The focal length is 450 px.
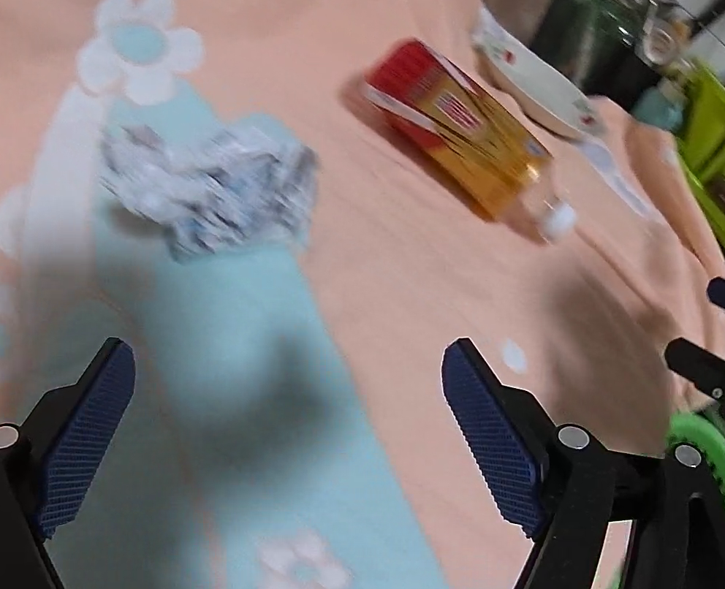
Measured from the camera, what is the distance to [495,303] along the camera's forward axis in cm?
28.1

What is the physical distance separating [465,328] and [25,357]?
0.766 ft

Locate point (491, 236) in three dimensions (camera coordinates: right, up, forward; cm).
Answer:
(9.3, 3.9, 31.3)

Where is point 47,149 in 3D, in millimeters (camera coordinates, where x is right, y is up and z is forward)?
(-194, 85, 219)

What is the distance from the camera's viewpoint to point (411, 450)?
21.1 centimetres

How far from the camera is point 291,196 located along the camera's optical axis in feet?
0.745

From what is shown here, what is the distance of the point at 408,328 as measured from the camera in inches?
9.79

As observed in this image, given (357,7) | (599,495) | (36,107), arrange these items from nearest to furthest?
1. (599,495)
2. (36,107)
3. (357,7)

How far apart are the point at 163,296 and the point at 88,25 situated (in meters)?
0.200

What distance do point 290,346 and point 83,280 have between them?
0.109 metres

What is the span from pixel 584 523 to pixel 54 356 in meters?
0.204

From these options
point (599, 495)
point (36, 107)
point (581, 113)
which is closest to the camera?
point (599, 495)

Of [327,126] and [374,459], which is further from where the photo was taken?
[327,126]

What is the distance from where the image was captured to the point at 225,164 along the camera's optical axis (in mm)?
197

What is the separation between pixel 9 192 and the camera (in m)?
0.195

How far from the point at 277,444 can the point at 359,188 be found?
0.572 ft

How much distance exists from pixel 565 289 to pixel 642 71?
0.477m

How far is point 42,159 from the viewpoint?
214 mm

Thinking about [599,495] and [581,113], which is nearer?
[599,495]

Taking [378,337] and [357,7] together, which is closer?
[378,337]

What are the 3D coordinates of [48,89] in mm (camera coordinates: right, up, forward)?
(-207, 132, 224)

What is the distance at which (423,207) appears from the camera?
30.4 centimetres

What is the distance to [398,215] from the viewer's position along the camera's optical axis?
292 millimetres
